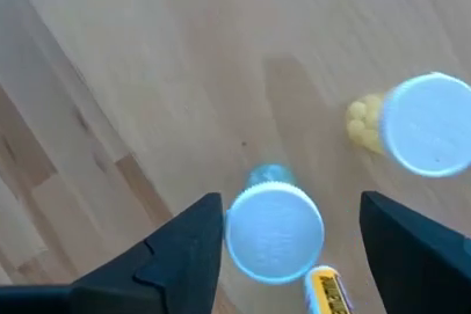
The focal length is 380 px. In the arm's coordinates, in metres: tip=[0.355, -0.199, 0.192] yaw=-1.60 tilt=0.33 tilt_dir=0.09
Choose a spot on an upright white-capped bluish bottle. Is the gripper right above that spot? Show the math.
Upright white-capped bluish bottle: pixel (275, 232)
Where the gripper would land: (297, 206)
Offset right in the picture ≈ -0.007 m
Offset up in the picture ≈ -0.004 m
Picture right, in the arm's axes = (cos(yaw), sin(yaw)) = (cos(-1.60), sin(-1.60)) = (-0.029, -1.000)
Picture up, in the arm's axes = (-sin(yaw), cos(yaw)) = (1.000, -0.029)
Move = offset right × picture right + offset up × picture up = -0.007 × (-0.029, -1.000) + (-0.004) × (1.000, -0.029) = (-0.004, 0.007) m
Target = tip + move = (0.355, -0.199) + (-0.004, 0.007) = (0.351, -0.192) m
Length of the move = √((-0.004)² + 0.007²) = 0.008 m
Lined up (within 0.02 m)? 0.008 < 0.02, so yes
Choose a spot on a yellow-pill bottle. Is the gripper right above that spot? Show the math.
Yellow-pill bottle: pixel (434, 124)
Where the gripper would land: (297, 206)
Offset right in the picture ≈ 0.033 m
Offset up in the picture ≈ 0.024 m
Picture right, in the arm's axes = (cos(yaw), sin(yaw)) = (cos(-1.60), sin(-1.60)) = (-0.029, -1.000)
Picture up, in the arm's axes = (-sin(yaw), cos(yaw)) = (1.000, -0.029)
Move = offset right × picture right + offset up × picture up = 0.033 × (-0.029, -1.000) + 0.024 × (1.000, -0.029) = (0.023, -0.034) m
Target = tip + move = (0.355, -0.199) + (0.023, -0.034) = (0.378, -0.233) m
Length of the move = √(0.023² + (-0.034)²) = 0.041 m
Lined up (within 0.02 m)? 0.041 ≥ 0.02, so no
